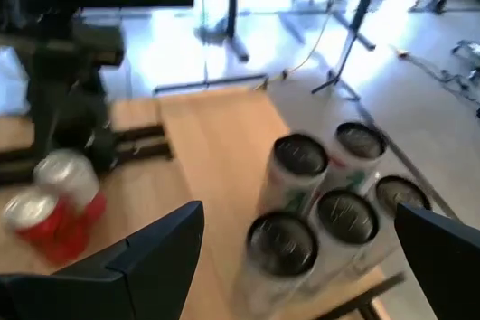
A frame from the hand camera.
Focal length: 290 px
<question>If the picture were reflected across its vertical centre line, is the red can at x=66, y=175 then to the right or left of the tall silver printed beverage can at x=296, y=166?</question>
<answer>Right.</answer>
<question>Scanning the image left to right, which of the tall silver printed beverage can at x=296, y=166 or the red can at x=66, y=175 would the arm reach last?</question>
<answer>The tall silver printed beverage can.</answer>
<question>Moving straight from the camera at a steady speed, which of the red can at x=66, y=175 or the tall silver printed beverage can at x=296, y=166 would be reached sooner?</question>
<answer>The tall silver printed beverage can.</answer>
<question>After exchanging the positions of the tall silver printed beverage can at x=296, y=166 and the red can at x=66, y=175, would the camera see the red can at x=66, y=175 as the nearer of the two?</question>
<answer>Yes.</answer>
